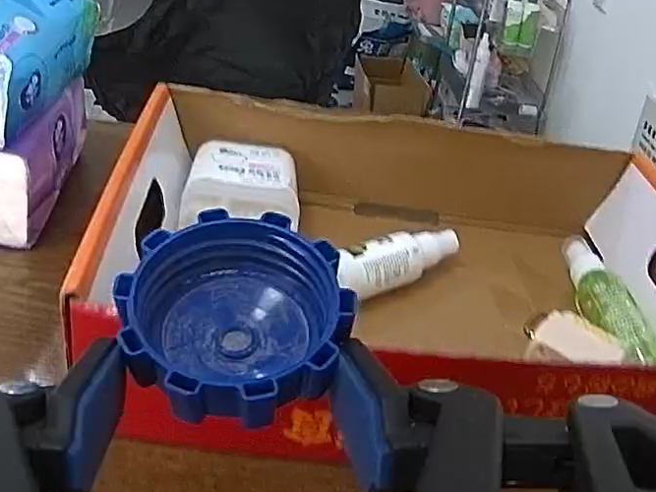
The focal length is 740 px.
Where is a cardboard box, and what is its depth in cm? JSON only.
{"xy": [515, 196], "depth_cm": 47.4}
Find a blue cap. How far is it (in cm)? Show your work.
Pixel: (236, 316)
Edges: (117, 310), (351, 326)
Apparent span = √((351 − 117)² + (326 − 310)²) = 235 px
True span ≈ 4.8 cm
Distance from the camera = focal length × true span / apparent span = 740 × 4.8 / 235 = 15.1 cm
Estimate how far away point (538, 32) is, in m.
1.763
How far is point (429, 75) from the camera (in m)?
2.337
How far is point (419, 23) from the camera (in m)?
2.563
